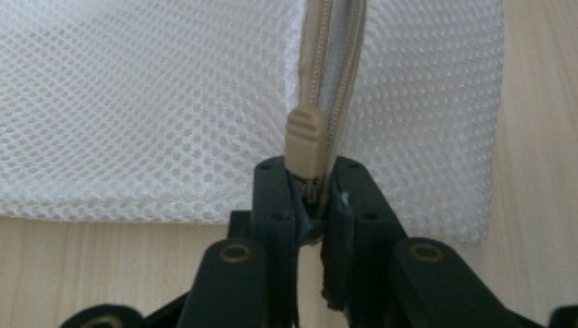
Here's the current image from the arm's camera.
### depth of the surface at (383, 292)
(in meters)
About 0.076 metres

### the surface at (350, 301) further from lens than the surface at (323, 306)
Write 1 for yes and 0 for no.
0

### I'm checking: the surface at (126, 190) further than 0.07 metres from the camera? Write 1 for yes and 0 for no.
1

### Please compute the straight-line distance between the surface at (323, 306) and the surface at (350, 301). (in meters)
About 0.081 metres

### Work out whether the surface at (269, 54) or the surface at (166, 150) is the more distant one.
The surface at (166, 150)

